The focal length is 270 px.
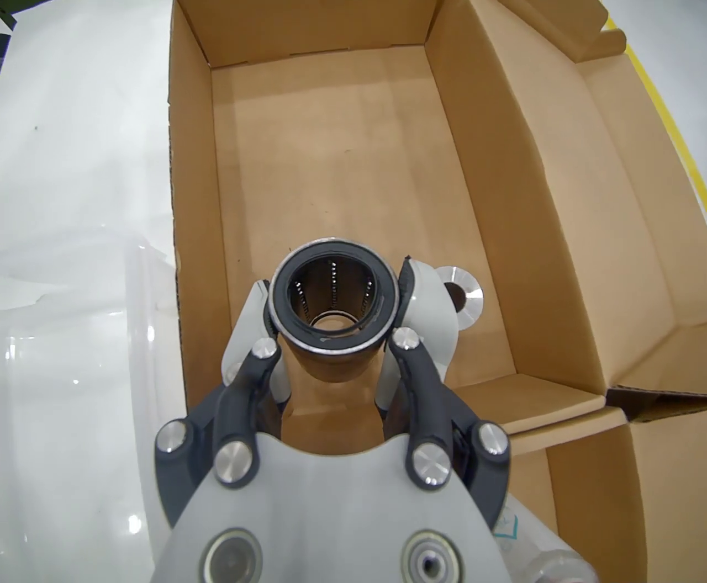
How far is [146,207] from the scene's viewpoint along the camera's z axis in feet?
0.70

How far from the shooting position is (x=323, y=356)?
98 mm

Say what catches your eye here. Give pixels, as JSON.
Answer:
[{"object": "flanged bearing", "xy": [331, 365]}]

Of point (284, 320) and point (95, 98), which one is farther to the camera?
point (95, 98)

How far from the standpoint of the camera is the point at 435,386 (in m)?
0.07

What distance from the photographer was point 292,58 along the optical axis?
9.20 inches

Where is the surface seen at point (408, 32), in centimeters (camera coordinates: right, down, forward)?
(6.1, -22.8, 22.7)

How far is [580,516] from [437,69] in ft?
1.19

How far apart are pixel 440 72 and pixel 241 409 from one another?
0.29 m

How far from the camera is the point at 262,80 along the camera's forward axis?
22.9 cm

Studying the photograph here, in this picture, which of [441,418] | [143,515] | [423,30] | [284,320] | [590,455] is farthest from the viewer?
[423,30]

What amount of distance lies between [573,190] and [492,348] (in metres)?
0.12

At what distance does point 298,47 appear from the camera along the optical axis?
0.739ft

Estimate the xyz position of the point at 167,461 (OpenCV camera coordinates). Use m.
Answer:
(-0.043, 0.044, 0.062)

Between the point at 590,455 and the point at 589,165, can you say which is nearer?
the point at 590,455

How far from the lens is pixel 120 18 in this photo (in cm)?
24.8

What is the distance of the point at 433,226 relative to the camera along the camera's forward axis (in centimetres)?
21.0

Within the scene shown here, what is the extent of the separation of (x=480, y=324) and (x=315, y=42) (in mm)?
278
